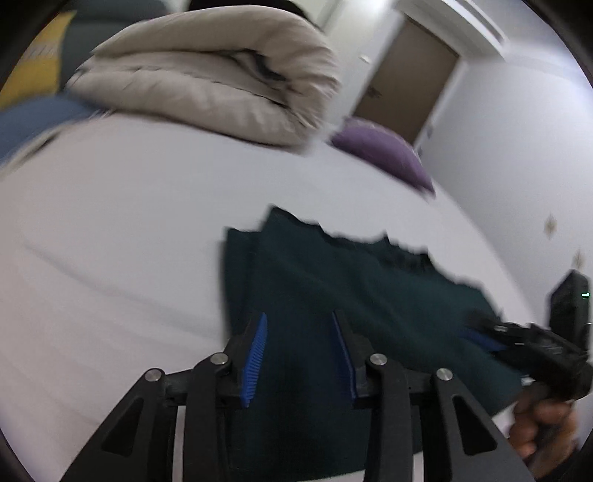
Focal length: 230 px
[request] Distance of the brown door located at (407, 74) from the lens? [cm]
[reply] I'd say 170.0 cm.
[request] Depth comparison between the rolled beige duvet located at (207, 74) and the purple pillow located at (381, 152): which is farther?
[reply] The purple pillow sits farther back.
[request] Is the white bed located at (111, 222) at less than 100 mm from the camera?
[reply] nope
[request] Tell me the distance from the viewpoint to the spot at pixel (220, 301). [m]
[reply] Close to 0.182 m.
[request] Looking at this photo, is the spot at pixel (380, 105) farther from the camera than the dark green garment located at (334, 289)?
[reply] yep
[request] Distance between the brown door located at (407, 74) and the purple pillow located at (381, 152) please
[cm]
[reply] Roughly 215.6 cm.
